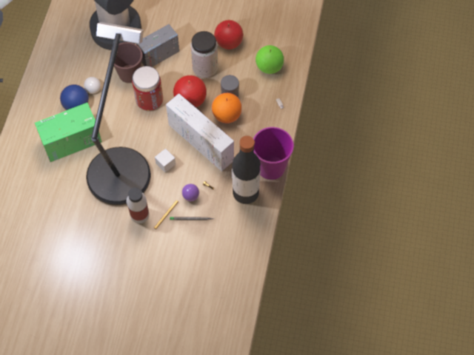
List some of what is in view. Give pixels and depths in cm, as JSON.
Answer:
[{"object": "box", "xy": [159, 46], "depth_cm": 214.9}, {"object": "ball", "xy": [92, 85], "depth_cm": 213.3}]

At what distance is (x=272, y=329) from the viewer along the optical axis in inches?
104.33

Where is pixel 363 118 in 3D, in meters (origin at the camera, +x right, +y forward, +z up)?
(0.414, 2.977, 0.193)

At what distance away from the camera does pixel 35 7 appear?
318.3 cm

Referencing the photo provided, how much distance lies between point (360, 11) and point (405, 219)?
80.4 cm

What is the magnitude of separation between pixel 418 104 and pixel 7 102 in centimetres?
136.1

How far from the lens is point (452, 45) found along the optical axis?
311.1cm

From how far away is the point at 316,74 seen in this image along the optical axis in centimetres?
305.6

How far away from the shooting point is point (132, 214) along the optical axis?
1.976 metres

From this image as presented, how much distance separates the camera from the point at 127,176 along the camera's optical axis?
2.044 m

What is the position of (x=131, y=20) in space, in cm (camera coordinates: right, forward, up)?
(-25.8, 222.1, 38.5)

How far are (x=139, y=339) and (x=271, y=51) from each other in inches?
29.22

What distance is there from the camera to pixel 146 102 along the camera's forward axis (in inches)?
82.84

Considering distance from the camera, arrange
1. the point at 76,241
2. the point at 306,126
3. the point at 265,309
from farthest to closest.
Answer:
the point at 306,126 → the point at 265,309 → the point at 76,241

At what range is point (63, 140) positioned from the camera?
202.4cm

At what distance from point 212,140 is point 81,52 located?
1.486 feet

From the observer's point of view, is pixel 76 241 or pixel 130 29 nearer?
pixel 130 29
